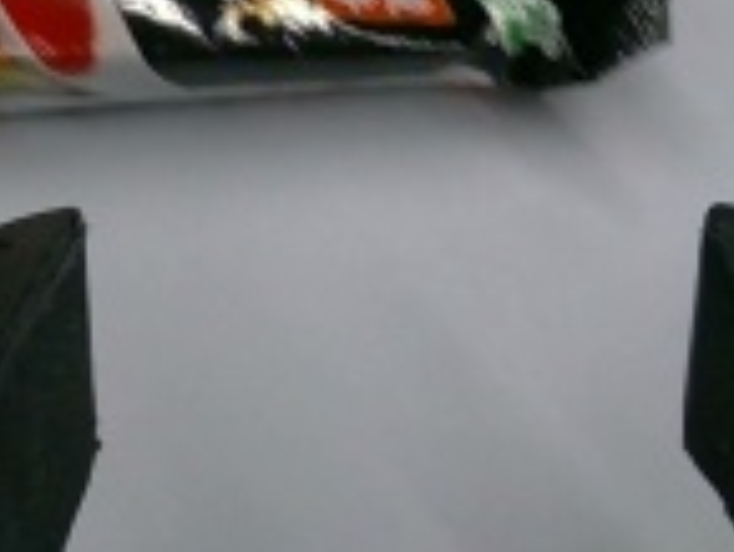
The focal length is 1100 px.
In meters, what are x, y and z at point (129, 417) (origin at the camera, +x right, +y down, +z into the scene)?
(-0.045, 0.026, 0.205)

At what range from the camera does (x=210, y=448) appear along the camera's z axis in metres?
0.205

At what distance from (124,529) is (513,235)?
106 mm

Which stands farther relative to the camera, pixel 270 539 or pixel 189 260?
pixel 189 260

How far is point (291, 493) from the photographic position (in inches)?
8.01

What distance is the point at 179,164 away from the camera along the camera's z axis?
0.783ft

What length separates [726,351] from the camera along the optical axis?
0.097m

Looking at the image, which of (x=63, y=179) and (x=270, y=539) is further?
(x=63, y=179)

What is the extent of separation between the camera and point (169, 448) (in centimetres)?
20.3

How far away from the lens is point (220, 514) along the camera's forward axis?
0.199 meters

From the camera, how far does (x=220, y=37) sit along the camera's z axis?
231 millimetres

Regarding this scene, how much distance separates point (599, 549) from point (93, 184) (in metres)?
0.125

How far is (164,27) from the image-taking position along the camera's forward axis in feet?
0.753

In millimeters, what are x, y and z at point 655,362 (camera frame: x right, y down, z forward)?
(60, 18, 235)

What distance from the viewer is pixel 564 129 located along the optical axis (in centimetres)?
26.8

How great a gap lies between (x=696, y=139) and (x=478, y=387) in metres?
0.096

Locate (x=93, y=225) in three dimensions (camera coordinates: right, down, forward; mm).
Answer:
(-57, -11, 226)

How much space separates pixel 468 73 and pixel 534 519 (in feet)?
0.333

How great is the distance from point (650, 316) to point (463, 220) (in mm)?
45
